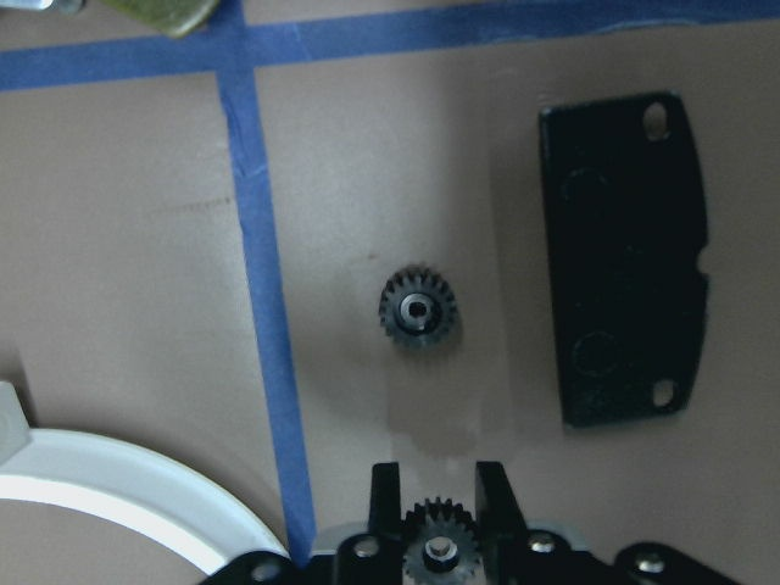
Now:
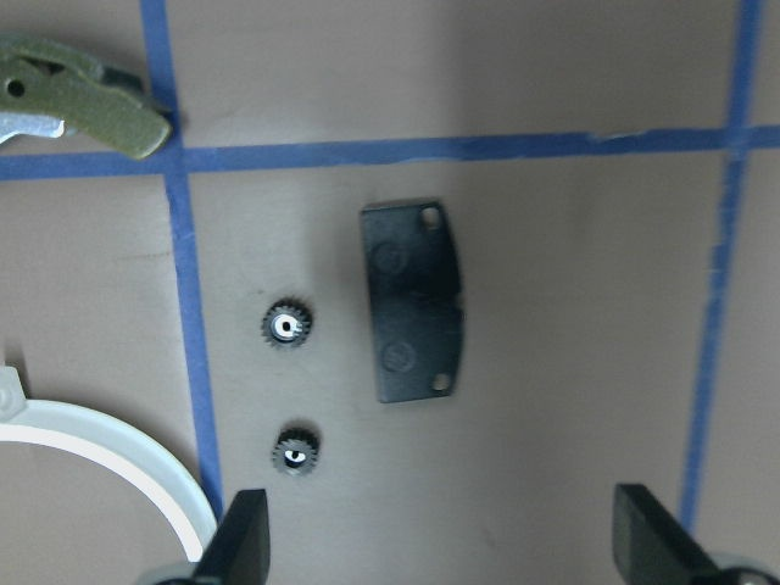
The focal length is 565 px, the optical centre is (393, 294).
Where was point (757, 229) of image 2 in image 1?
out of view
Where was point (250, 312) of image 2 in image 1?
[357, 289]
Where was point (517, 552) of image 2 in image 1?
out of view
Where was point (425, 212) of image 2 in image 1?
[648, 112]
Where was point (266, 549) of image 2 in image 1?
on the gripper
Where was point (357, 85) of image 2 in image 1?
out of view
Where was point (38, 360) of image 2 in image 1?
[44, 371]
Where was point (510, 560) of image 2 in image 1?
out of view
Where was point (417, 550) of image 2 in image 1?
out of view
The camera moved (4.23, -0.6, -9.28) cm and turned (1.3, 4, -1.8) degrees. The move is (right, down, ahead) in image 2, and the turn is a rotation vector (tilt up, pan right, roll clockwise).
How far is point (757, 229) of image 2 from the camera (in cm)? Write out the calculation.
Match in image 1: out of view, so can't triangulate
Estimated depth ~ 25.3 cm
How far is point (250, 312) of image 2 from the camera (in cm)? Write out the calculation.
Match in image 1: (357, 289)
Lens distortion: small
Corrected for the turn = (357, 289) rotated by (-1.3, -4, 1.8) degrees = (317, 300)
Disparity in x = 317 - 250 = 67 px
Pixels from centre = 317 - 393 = -76 px
Depth = (focal length * move right - pixels from centre * move ahead) / disparity = (565 * 4.23 - (-76) * (-9.28)) / 67 = (2389.95 - 705.28) / 67 = 1684.67 / 67 = 25.1 cm
